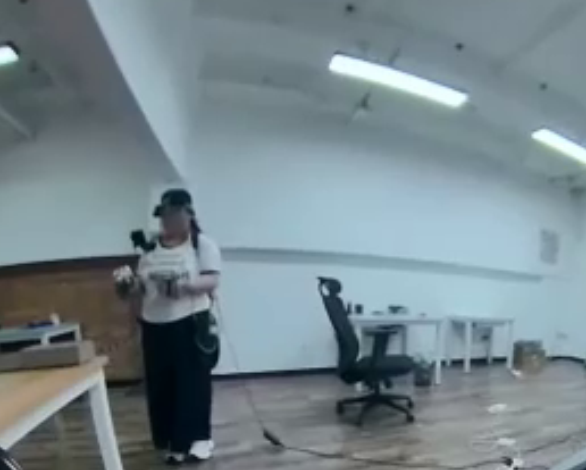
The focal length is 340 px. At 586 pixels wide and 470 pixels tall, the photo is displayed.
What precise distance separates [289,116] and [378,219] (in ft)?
5.27

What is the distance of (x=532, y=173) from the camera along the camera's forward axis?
4723 mm

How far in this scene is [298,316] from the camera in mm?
4274

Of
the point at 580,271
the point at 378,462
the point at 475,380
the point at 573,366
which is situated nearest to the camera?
the point at 378,462

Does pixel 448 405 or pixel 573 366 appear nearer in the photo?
pixel 448 405

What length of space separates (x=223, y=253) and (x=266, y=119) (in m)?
1.59

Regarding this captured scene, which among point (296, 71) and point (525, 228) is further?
point (525, 228)

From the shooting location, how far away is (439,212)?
4505 millimetres

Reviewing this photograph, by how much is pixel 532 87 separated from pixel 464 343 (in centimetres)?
335.1

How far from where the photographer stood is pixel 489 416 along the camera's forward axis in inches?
86.32

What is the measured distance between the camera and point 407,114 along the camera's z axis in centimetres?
437.1

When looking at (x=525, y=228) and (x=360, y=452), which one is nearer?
(x=360, y=452)

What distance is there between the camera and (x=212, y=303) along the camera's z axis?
2.24 meters

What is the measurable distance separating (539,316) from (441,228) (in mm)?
2279

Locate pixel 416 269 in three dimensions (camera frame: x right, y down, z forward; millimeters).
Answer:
(1561, 389, 4417)

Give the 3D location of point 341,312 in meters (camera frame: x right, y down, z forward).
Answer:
(0.370, 0.610, 2.839)

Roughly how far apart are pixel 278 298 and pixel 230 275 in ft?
1.95

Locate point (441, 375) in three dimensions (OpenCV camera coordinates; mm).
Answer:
(1722, 1667, 3728)

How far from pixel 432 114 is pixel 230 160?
7.873 ft

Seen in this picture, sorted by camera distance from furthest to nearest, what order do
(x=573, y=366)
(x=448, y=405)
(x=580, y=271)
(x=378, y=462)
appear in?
(x=580, y=271), (x=573, y=366), (x=448, y=405), (x=378, y=462)

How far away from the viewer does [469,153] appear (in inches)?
183.38

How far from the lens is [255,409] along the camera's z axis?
290.0 cm

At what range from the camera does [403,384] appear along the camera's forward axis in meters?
3.39
